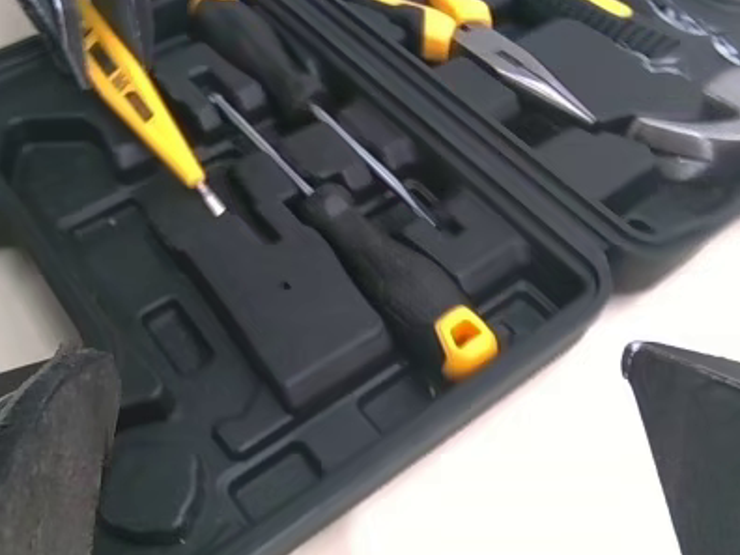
**Which is closer to the camera if you compare pixel (154, 169) and pixel (479, 438)?**
Pixel (479, 438).

**Which is closer to the camera if you compare pixel (256, 245) and pixel (563, 34)?**
Pixel (256, 245).

**Which is closer to the camera if you compare pixel (649, 8) and pixel (43, 240)?**
Pixel (43, 240).

